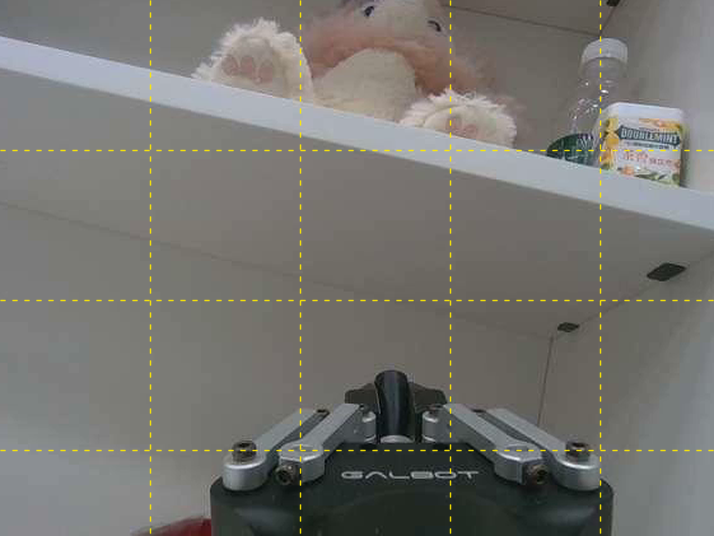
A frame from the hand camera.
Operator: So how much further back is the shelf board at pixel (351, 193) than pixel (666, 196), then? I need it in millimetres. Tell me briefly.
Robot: Close to 55 mm.
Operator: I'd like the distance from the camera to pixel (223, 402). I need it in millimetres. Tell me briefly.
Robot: The camera is 427 mm from pixel (223, 402).
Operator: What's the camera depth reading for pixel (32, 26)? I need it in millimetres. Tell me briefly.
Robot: I'd estimate 560 mm.
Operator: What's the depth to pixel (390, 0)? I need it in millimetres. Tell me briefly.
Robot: 417 mm from the camera.
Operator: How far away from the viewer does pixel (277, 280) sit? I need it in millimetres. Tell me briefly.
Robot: Around 461 mm.
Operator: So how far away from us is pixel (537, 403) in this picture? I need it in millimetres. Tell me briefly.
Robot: Roughly 419 mm.
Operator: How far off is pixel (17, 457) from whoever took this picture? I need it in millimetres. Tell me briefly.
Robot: Somewhere near 416 mm.
